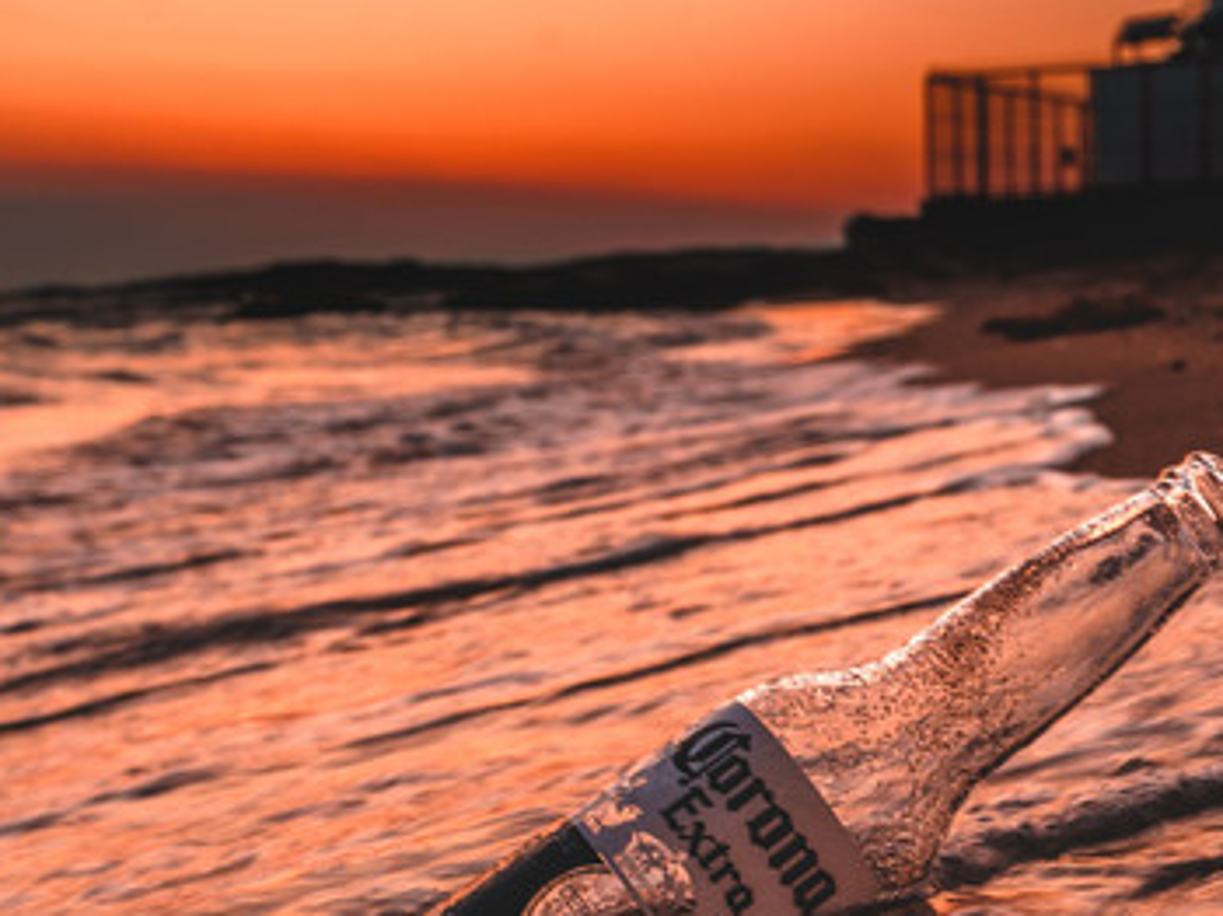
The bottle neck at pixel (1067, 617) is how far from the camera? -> roughly 0.518 m
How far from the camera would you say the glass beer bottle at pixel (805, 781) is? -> roughly 0.459 m
